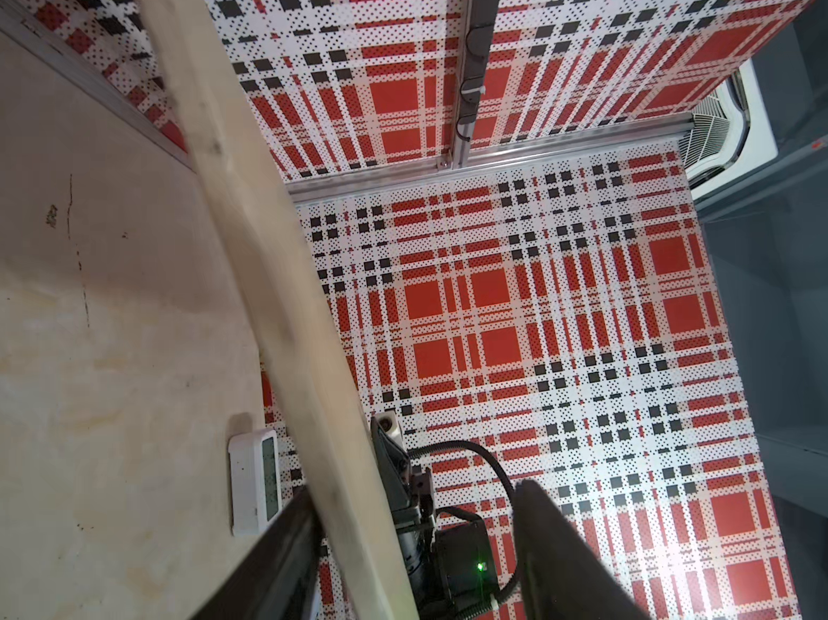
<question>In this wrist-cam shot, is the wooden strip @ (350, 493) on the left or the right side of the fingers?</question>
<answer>left</answer>
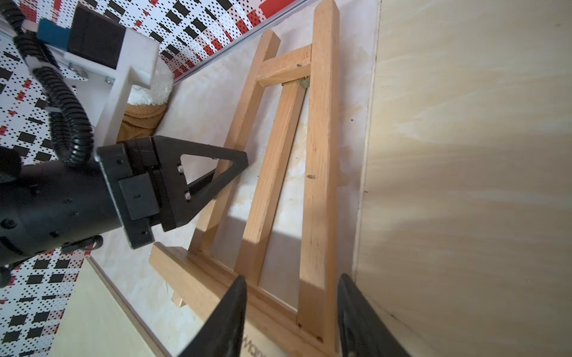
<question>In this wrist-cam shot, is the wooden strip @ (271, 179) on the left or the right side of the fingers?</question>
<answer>left</answer>
